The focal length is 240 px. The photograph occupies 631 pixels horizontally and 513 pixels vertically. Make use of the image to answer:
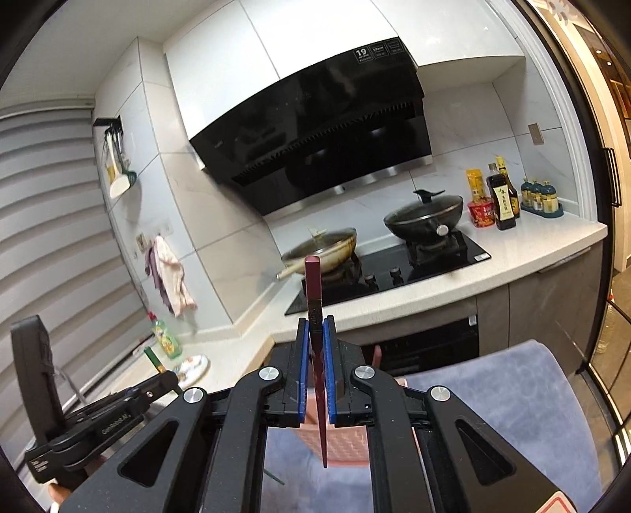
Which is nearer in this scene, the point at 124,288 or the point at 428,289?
the point at 428,289

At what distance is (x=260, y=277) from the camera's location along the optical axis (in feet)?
3.665

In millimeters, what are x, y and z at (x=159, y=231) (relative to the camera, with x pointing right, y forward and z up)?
(-608, 795, 129)

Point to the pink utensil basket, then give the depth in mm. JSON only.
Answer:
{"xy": [347, 444], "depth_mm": 291}

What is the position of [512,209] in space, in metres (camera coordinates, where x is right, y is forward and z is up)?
(0.773, 0.721, 0.221)

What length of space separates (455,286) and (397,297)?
17.7 centimetres

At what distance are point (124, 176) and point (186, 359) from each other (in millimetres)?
747

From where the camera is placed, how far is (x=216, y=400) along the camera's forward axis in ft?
0.223

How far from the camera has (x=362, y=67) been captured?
0.599 meters

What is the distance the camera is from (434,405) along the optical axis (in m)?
0.059

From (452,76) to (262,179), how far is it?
0.981m

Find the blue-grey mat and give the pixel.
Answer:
[513, 395]

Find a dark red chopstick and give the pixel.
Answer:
(314, 284)

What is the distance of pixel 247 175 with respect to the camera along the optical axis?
0.992 metres

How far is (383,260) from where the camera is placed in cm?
100.5

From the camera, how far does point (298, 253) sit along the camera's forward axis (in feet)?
3.010

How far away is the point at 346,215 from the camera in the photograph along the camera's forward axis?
119.4 centimetres

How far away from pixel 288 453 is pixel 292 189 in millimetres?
1027

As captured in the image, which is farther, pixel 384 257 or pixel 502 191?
pixel 384 257
